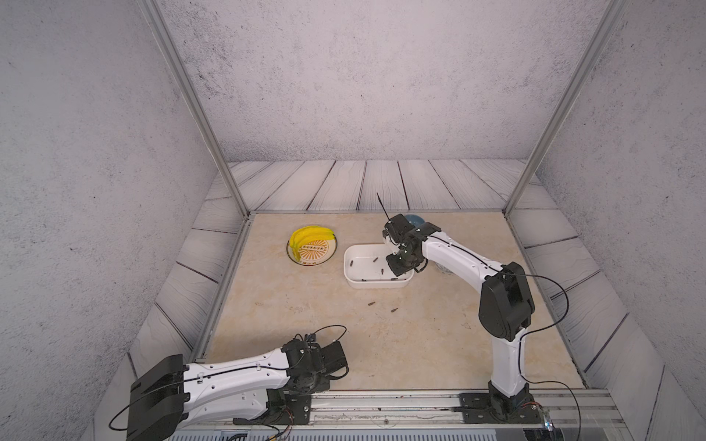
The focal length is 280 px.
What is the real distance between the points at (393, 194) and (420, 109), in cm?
36.9
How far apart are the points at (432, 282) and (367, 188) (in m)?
0.47
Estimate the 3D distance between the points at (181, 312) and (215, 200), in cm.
41.8
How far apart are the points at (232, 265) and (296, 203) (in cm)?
37.2
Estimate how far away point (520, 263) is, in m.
1.06
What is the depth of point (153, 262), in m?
0.72
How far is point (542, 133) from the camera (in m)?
0.98
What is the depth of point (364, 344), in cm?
87.0
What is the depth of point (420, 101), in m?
0.91
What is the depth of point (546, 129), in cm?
96.8
